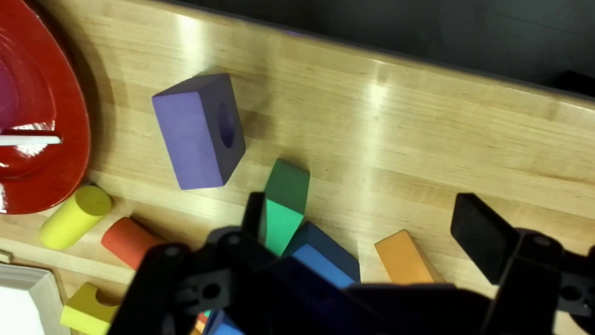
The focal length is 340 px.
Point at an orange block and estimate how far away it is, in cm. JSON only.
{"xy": [403, 260], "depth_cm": 34.2}
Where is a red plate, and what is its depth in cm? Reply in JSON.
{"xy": [69, 116], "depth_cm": 32.0}
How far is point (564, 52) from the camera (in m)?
1.172
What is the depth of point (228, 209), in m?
0.363
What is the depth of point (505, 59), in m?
1.199
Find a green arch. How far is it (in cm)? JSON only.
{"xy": [283, 225], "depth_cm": 27.3}
